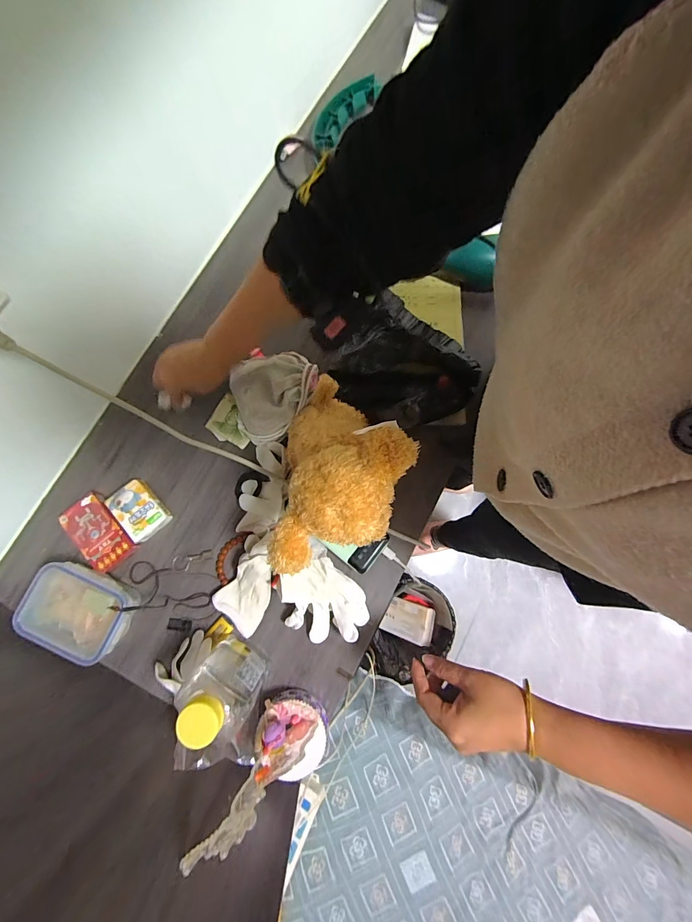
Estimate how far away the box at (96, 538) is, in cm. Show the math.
Opposite edges: (73, 504), (117, 565)
Physical size ≈ 10.6 cm
Size in the image = √((117 − 73)² + (565 − 504)²) = 75 px
Focal length ≈ 360 px
Depth = focal length × physical size / size in the image = 360 × 10.6 / 75 = 50.9 cm
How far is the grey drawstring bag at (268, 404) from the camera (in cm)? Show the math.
Opposite edges: (273, 354), (273, 441)
Physical size ≈ 12.3 cm
Size in the image = 441 − 354 = 87 px
Depth = focal length × physical size / size in the image = 360 × 12.3 / 87 = 50.9 cm
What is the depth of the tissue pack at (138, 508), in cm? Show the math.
Opposite edges: (119, 488), (155, 534)
Physical size ≈ 8.3 cm
Size in the image = √((155 − 119)² + (534 − 488)²) = 58 px
Depth = focal length × physical size / size in the image = 360 × 8.3 / 58 = 51.5 cm
